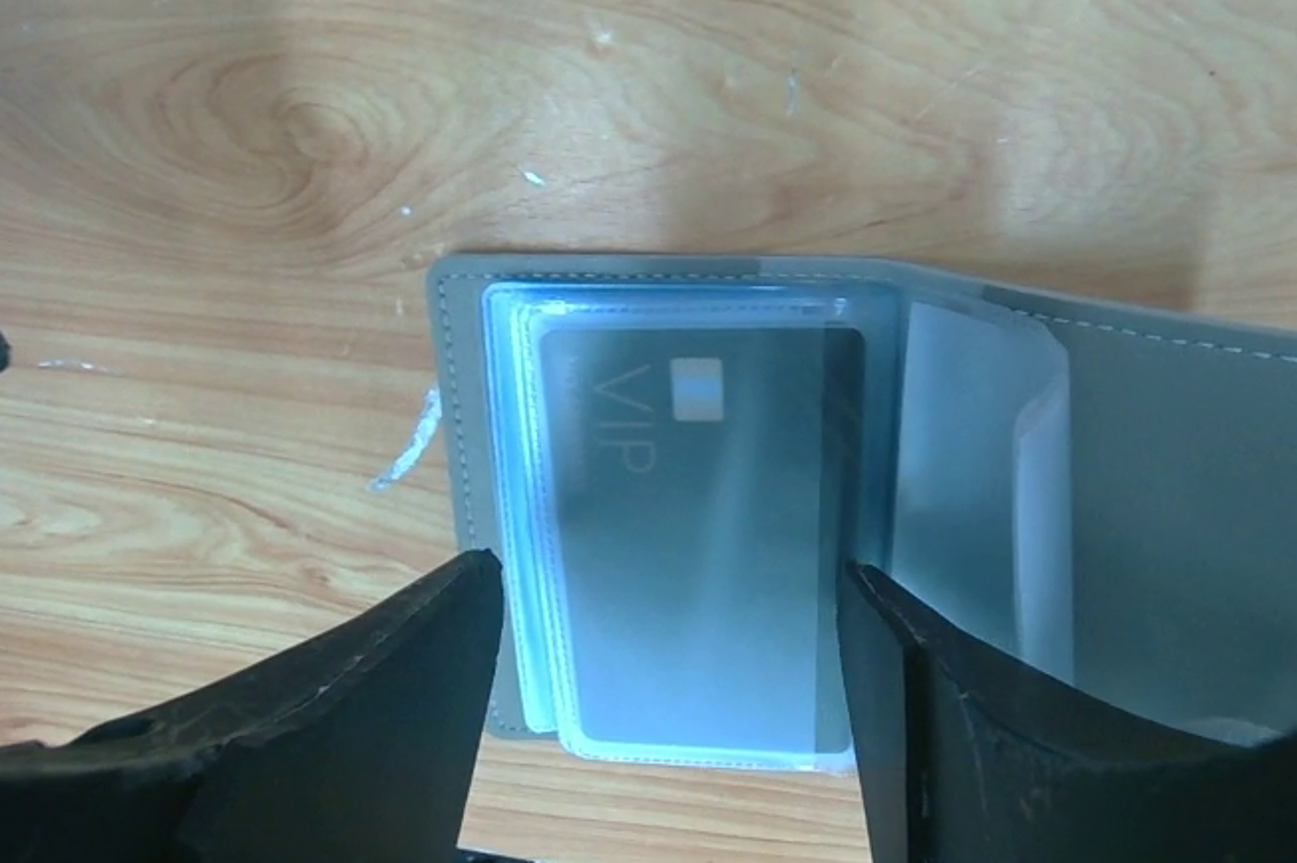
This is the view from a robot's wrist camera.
Prompt: 8 centimetres: is the grey credit card wider than that? (Y/N)
Response: N.

Prompt: In the actual world, the grey credit card at x=699, y=416 is how far from the card holder at x=1150, y=486? Spell it out.
Response: Seven centimetres.

Prompt: What's the camera depth reading for the grey credit card? Spell it out.
Response: Fourteen centimetres.

